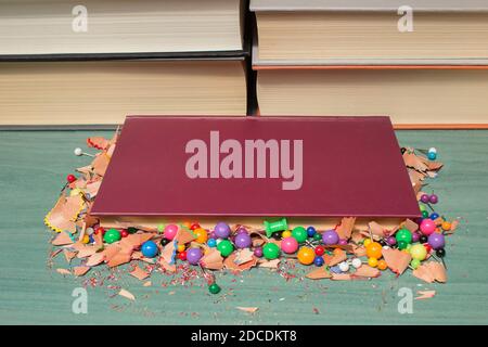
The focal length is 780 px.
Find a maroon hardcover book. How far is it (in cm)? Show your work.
Position in the image: (258, 168)
Edge pixels: (108, 168), (405, 168)
Apparent size = 405 - 108 = 297 px
Real size ≈ 17.3 cm
Distance from the camera = focal length × real size / apparent size = 780 × 17.3 / 297 = 45.4 cm
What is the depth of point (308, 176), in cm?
45.3
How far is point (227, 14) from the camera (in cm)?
46.0
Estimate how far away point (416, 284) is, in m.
0.416
